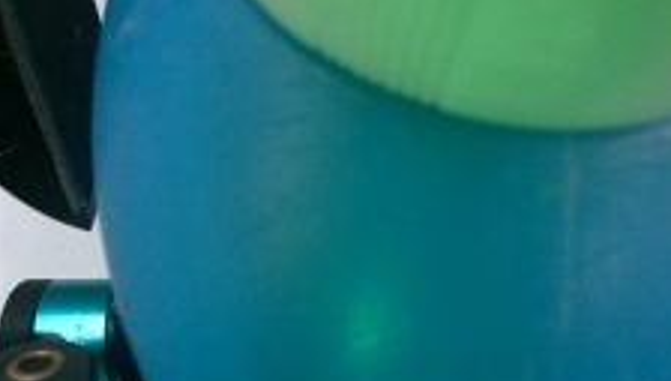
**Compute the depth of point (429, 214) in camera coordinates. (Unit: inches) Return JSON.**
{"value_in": 1.8}

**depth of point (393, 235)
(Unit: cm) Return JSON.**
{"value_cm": 4.7}

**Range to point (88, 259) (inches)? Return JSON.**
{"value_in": 9.7}

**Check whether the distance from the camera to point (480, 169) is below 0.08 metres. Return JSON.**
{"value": true}

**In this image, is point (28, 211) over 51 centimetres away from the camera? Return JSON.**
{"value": false}

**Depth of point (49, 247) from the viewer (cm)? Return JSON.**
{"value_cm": 24.6}

